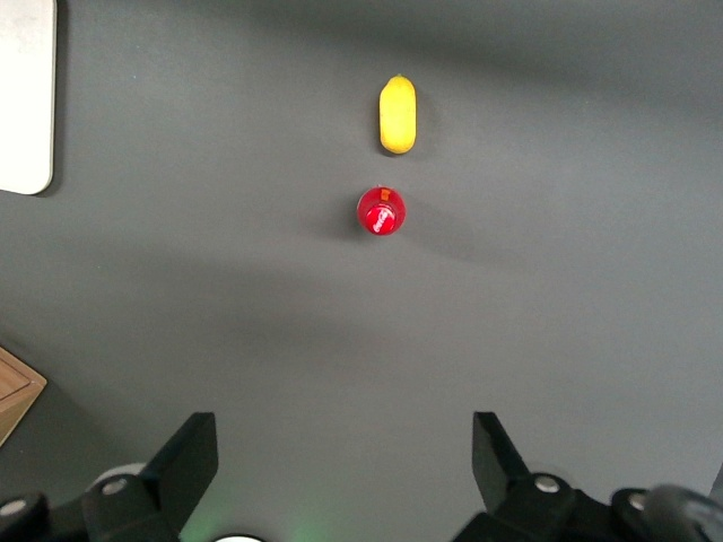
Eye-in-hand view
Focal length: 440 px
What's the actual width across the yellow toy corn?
Best guess: 39 mm.

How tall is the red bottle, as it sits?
Its top is 174 mm up.

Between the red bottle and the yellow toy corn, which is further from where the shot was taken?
It's the yellow toy corn.

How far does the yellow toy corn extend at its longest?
Best guess, 90 mm.

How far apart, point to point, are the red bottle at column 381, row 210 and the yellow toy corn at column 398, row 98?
It's about 169 mm.

